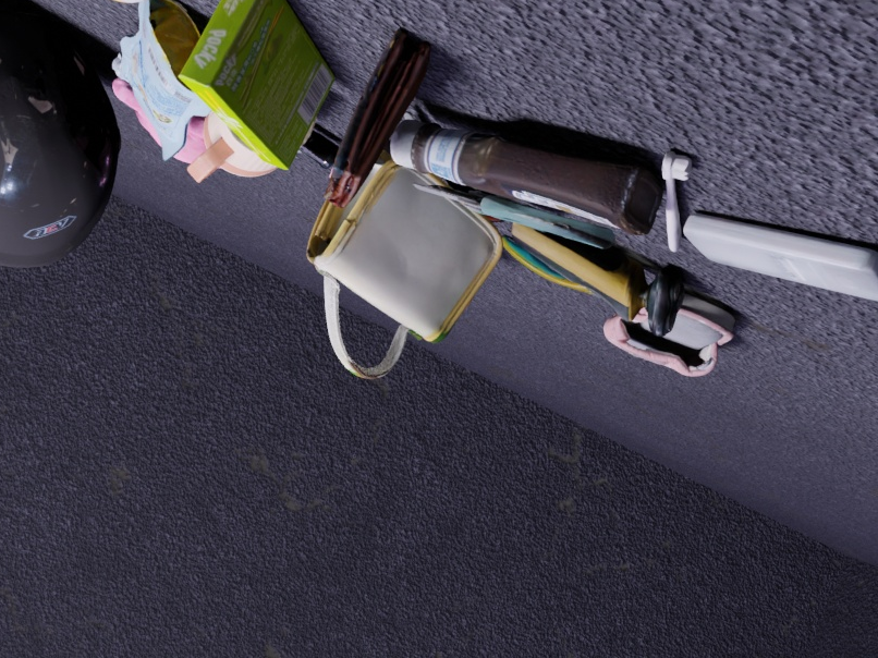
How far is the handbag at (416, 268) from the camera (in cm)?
86.8
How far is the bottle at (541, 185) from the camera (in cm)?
69.9
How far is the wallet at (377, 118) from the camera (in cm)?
67.4
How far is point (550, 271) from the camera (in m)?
1.002
